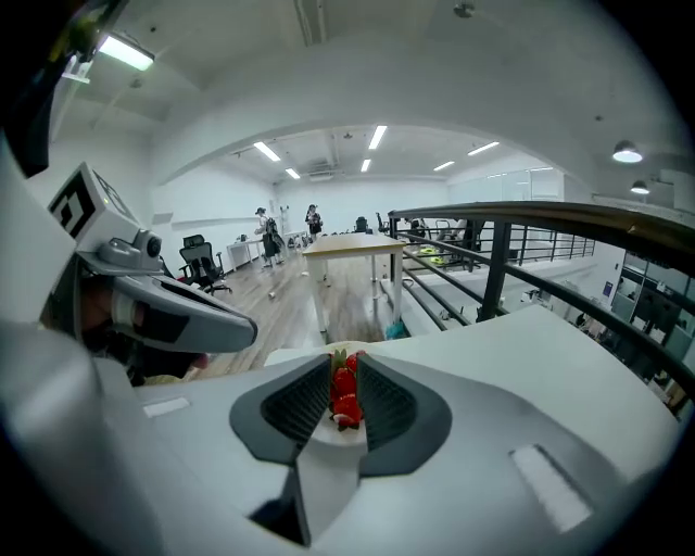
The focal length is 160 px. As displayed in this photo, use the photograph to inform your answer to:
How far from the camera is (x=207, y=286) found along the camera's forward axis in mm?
2296

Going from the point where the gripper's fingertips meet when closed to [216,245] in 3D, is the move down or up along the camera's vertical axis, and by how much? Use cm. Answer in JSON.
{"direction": "up", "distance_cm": 80.8}

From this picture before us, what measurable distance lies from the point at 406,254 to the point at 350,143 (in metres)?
4.542

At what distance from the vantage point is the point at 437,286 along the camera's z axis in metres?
2.009

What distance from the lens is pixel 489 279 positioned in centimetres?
54.7

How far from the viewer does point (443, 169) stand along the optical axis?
517.0 cm

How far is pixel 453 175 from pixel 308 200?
230.11 inches

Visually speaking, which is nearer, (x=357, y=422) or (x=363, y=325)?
(x=357, y=422)

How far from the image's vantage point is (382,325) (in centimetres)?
155.3

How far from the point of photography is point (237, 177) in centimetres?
400.1

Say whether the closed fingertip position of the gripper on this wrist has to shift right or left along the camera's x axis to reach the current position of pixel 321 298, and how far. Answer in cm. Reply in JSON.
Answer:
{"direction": "left", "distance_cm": 32.6}

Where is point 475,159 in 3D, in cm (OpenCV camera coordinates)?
(467.5, -422.0, 424.9)

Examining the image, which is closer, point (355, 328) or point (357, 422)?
point (357, 422)

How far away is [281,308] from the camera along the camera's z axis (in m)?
2.080

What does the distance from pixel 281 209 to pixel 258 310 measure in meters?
4.864

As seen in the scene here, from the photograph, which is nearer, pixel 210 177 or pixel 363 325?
pixel 363 325

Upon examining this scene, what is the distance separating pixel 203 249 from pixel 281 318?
69.84 inches

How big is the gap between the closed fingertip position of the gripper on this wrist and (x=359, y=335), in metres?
1.438

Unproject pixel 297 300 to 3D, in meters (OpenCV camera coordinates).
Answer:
(-0.708, 0.360, 2.286)

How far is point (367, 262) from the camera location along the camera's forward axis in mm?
3683

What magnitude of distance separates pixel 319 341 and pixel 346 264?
2.372 metres

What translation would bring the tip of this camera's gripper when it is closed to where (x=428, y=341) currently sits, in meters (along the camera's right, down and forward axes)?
(0.152, 0.064, 0.152)

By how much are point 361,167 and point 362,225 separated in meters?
2.152

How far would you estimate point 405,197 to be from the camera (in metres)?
5.562

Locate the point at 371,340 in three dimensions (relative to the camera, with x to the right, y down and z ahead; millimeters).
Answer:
(226, 571, 1364)

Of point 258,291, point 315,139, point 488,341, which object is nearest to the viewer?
point 488,341

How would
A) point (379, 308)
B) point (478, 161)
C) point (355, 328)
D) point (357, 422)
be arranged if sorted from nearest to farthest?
point (357, 422), point (355, 328), point (379, 308), point (478, 161)
